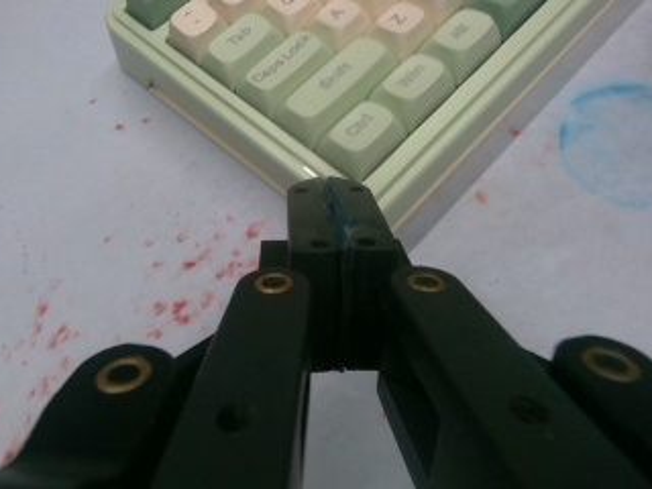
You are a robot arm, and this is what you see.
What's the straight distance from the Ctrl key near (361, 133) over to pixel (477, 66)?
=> 1.9 in
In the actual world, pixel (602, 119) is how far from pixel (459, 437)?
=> 5.6 in
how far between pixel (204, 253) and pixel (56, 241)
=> 2.4 in
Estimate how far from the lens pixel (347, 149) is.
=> 5.0 in
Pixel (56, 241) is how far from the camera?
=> 6.3 in
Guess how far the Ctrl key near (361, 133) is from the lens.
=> 5.0 in
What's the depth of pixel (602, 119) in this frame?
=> 6.1 in
